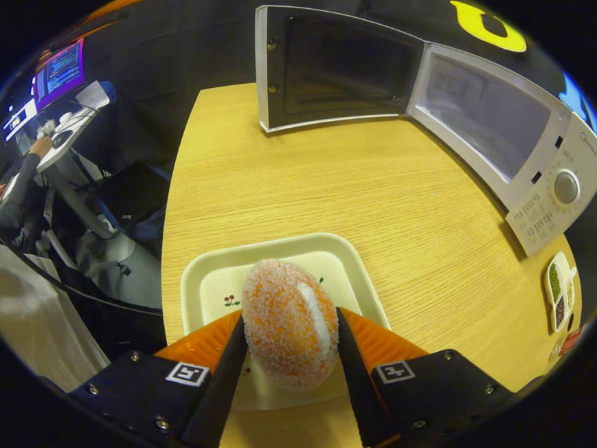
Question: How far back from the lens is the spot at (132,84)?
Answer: Approximately 22.3 in.

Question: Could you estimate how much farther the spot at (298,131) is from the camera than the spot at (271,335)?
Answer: Approximately 8.1 in.

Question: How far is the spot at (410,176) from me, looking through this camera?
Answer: Approximately 10.4 in.

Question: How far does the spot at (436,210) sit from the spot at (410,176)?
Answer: Approximately 2.6 in.

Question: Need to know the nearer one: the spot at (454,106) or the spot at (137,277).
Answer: The spot at (454,106).

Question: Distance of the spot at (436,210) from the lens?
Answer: Approximately 9.2 in.

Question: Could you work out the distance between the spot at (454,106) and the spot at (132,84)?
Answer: Approximately 45.7 in.

